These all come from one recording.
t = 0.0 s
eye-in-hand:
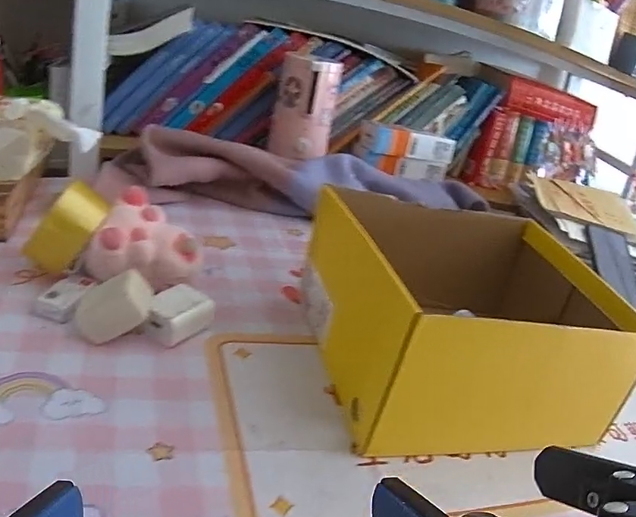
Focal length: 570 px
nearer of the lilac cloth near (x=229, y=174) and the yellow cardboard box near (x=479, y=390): the yellow cardboard box
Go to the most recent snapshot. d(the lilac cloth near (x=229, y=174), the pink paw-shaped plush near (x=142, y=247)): 27.5 cm
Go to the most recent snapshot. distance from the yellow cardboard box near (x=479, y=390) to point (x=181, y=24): 62.5 cm
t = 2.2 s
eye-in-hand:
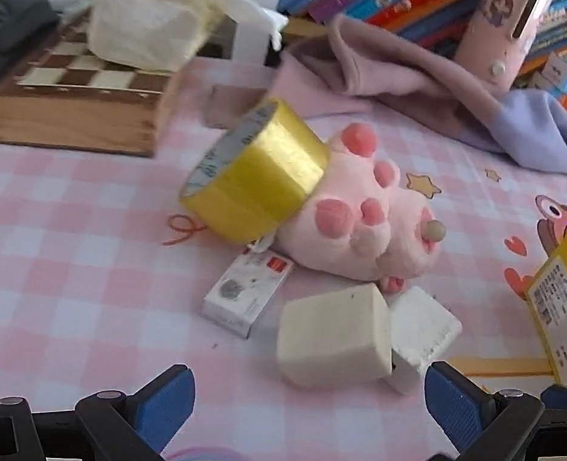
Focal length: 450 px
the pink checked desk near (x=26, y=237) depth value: 26.3 cm
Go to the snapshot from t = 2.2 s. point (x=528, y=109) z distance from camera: 45.1 cm
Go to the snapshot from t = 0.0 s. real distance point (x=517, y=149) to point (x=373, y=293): 78.2 cm
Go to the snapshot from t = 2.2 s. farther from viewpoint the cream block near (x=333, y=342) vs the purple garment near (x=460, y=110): the purple garment
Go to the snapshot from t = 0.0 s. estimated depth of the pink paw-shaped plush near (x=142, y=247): 46.5 cm
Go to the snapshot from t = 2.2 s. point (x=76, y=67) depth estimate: 33.7 cm
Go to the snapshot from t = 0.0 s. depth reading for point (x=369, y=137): 85.9 cm
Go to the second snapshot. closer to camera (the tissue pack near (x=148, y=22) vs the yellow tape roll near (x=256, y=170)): the yellow tape roll
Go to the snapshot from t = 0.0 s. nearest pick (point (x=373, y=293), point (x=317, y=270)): point (x=373, y=293)
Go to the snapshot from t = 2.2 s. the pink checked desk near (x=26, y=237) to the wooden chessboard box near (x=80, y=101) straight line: 11.2 cm
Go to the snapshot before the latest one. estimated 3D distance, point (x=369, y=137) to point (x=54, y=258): 53.8 cm
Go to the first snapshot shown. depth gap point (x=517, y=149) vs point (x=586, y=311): 55.8 cm
